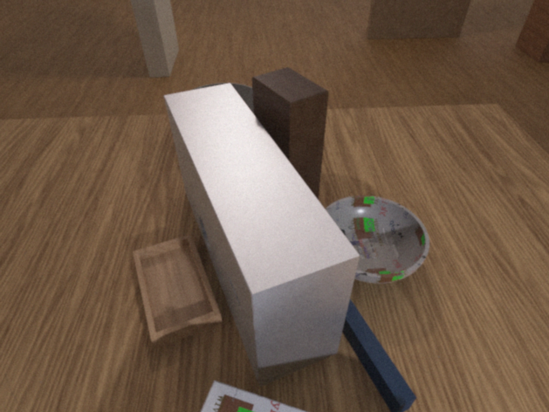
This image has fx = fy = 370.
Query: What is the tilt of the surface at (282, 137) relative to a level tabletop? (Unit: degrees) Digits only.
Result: 90
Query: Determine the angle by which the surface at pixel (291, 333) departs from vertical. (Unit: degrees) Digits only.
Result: 0
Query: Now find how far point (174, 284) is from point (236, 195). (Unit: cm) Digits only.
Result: 11.2
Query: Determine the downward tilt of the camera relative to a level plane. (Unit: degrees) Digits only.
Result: 43
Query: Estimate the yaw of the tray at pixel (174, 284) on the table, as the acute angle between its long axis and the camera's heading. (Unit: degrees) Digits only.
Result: 23
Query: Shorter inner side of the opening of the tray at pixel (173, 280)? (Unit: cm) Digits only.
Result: 3.9
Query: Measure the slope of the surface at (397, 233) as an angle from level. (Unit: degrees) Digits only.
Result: 42
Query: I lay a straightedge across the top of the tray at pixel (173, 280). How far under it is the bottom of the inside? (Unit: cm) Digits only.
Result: 0.8
